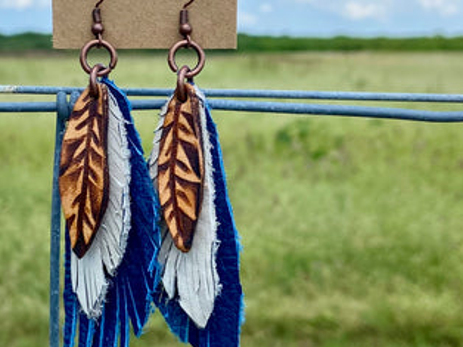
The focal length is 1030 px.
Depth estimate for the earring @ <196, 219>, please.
roughly 26 centimetres

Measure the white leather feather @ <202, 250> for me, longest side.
roughly 6 centimetres

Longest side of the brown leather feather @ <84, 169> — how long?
roughly 4 centimetres

